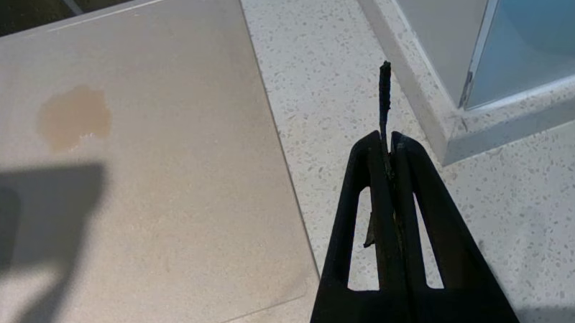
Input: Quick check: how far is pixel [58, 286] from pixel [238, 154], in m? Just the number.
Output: 0.156
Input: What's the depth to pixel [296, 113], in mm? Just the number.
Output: 396
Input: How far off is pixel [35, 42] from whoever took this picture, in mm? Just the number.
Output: 476
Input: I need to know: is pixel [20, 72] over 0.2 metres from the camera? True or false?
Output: true
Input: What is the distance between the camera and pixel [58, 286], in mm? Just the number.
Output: 346
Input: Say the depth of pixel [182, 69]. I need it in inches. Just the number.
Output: 16.9
